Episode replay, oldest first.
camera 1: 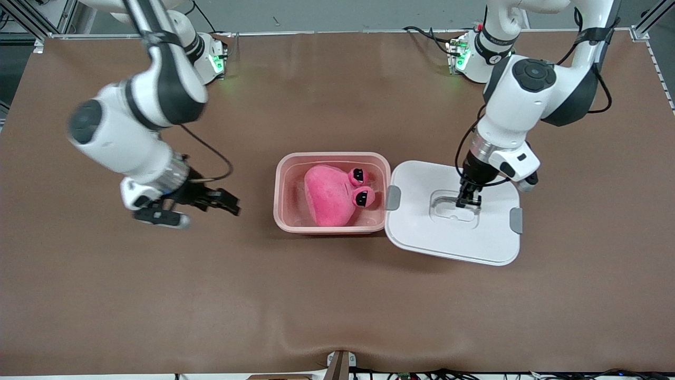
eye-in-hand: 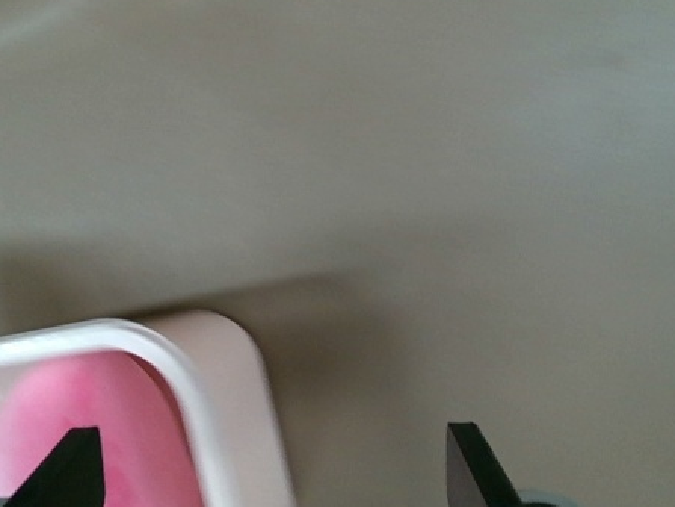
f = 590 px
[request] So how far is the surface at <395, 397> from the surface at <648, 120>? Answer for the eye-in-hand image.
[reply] 25cm
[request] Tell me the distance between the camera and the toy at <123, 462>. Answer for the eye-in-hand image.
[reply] 35cm
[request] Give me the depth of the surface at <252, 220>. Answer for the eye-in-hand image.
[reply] 44cm
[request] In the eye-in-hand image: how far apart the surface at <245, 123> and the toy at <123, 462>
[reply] 25cm
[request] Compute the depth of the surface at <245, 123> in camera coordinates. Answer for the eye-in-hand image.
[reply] 43cm
